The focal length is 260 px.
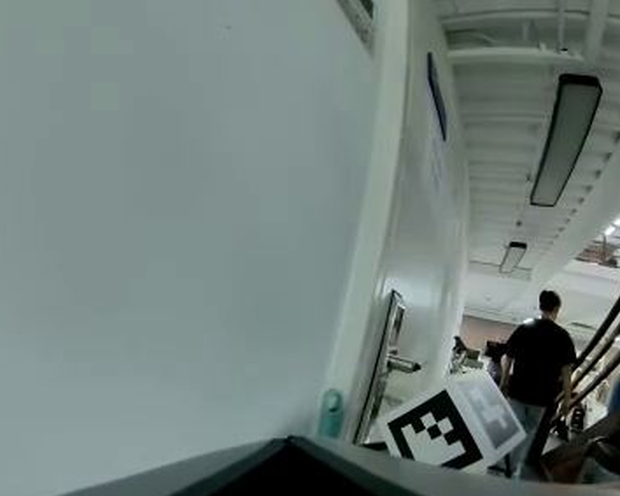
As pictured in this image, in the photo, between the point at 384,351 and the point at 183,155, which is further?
the point at 384,351

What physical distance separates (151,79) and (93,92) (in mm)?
32

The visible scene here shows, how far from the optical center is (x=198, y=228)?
148 millimetres

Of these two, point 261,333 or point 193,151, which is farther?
point 261,333

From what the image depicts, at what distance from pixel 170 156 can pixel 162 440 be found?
167 millimetres

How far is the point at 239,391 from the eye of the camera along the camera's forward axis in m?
0.174

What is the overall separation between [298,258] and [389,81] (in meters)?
0.331

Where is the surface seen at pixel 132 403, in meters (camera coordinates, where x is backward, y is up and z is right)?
(-0.107, -0.080, -0.096)

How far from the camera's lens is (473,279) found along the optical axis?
16.353 feet

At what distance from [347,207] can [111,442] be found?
297 millimetres

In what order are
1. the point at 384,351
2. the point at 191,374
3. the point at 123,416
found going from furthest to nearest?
the point at 384,351 → the point at 191,374 → the point at 123,416

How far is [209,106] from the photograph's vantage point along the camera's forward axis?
0.493 feet

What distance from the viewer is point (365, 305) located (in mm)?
306

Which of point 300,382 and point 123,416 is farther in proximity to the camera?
point 300,382

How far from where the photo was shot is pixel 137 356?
11.3 cm

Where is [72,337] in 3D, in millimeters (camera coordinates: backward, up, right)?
(-87, -35, -107)

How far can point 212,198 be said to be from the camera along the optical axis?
0.156 metres

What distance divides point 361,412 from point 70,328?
0.469 m

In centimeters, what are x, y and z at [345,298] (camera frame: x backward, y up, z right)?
(-31.2, -6.0, 4.4)

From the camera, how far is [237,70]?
0.545 feet

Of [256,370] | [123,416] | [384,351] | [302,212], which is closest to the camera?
[123,416]

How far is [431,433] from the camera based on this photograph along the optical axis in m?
0.150

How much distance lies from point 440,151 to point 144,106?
87.8 centimetres
